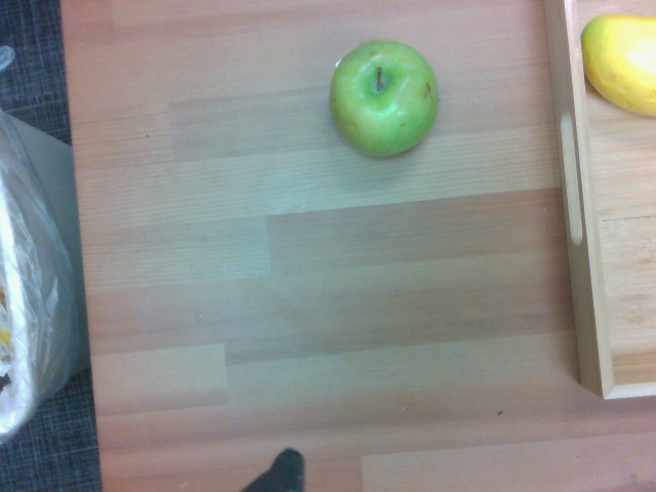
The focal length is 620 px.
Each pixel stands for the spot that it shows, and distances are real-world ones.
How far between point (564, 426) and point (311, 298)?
7.37 inches

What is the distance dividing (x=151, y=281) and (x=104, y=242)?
0.042 meters

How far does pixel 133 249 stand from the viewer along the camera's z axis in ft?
1.393

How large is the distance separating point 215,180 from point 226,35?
100 mm

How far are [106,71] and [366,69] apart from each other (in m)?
0.185

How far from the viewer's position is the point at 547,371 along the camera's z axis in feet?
1.366

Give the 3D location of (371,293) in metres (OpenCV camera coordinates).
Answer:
(0.029, 0.036, 0.421)

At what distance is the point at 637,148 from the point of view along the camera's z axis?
1.378 feet

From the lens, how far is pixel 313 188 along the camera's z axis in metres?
0.425

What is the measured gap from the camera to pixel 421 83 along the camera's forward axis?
0.368 meters

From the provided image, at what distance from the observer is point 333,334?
41.9 cm

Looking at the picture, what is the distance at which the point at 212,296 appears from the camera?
422 millimetres

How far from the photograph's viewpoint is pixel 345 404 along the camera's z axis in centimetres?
41.7

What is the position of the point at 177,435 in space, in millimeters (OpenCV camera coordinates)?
(-101, 130, 418)

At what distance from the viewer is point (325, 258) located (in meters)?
0.422

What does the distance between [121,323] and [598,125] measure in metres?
0.347

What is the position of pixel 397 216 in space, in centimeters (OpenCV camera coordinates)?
(4.6, -1.6, 42.3)

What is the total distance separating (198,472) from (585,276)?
280mm
